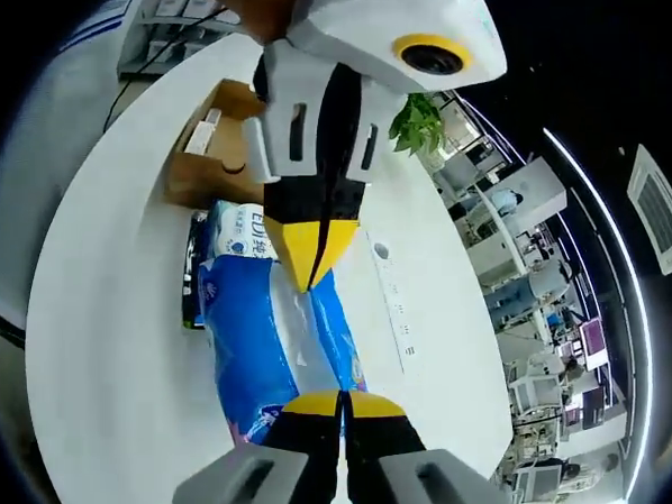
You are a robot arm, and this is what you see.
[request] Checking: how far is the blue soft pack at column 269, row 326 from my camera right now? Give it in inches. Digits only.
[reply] 4.7
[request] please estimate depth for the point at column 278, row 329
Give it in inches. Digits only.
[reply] 4.8
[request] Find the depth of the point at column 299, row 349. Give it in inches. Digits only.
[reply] 4.8
